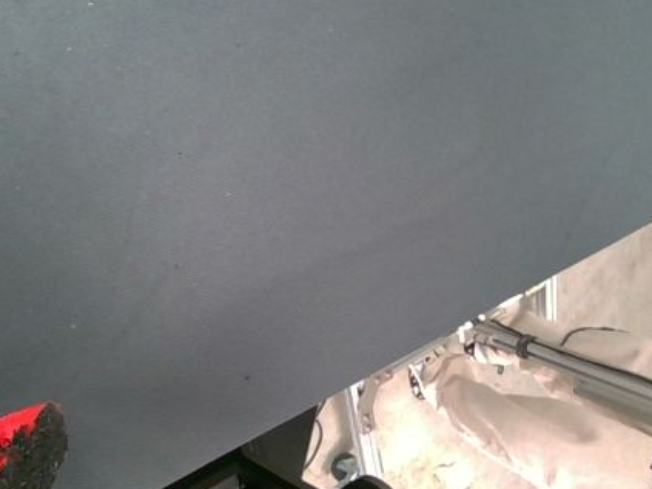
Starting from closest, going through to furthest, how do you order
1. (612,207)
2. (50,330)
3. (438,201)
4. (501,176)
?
(50,330) → (438,201) → (501,176) → (612,207)

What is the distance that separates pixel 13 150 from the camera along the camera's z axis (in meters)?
0.161

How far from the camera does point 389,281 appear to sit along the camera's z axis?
25.2 centimetres

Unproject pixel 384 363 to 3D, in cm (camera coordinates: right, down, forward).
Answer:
(2.5, 5.2, 25.9)

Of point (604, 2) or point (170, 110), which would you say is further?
point (604, 2)

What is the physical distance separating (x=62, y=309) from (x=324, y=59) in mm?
121

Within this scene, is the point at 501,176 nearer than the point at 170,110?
No

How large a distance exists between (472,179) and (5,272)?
190 mm

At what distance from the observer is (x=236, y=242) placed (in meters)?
0.207

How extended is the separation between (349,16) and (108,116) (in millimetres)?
93

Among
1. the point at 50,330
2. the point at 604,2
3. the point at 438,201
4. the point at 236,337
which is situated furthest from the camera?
the point at 604,2

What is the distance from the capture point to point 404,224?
0.822ft

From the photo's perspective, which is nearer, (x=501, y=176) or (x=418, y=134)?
(x=418, y=134)

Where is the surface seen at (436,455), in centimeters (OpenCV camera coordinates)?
(32.0, 61.0, 169.7)

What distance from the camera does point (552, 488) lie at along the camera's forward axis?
113.9 cm

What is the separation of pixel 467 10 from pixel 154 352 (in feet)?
0.591

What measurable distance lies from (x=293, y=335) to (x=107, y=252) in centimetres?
7.9

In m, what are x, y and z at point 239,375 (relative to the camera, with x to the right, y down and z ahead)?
(-0.032, 0.048, 0.217)

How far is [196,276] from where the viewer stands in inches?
7.87

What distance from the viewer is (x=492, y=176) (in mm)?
277

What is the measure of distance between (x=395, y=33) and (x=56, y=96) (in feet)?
0.409

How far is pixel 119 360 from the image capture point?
0.619 ft

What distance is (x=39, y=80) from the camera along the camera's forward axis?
0.163 m
